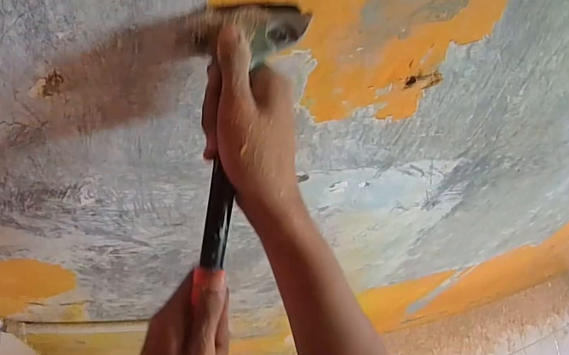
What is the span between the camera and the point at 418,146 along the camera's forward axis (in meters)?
0.546

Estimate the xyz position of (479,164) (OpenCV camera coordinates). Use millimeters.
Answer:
(332, -19, 642)

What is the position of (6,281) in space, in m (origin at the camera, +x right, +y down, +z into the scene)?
(-0.501, 0.201, 0.627)

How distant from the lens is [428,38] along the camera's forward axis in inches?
15.26

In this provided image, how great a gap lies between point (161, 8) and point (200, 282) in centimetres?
21.2

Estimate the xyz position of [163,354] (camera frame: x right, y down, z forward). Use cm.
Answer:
(-8.3, 13.3, 28.1)

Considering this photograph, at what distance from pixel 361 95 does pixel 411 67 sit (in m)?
0.063

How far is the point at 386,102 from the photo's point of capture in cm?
45.3

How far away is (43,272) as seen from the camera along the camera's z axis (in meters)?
0.634

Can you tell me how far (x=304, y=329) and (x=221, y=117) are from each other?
19.4cm

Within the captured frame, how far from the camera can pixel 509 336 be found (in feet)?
5.922

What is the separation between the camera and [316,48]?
1.199 feet

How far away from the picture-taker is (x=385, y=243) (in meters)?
0.820

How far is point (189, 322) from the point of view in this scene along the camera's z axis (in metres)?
0.295

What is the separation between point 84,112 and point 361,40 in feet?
0.891

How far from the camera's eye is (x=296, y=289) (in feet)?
1.075
